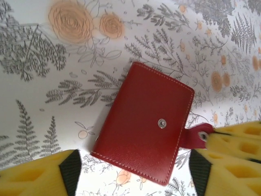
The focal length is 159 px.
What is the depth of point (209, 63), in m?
0.282
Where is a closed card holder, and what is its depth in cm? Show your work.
Location: (142, 123)
Opposite edges: (136, 174), (180, 82)
Span in the image = sqrt((180 - 136)**2 + (174 - 82)**2) = 102 px
True span ~ 10.6 cm
Distance from the camera = focal length * true span / span in the image = 159 * 10.6 / 102 = 16.5 cm
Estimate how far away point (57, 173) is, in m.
0.068
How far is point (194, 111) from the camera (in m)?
0.247
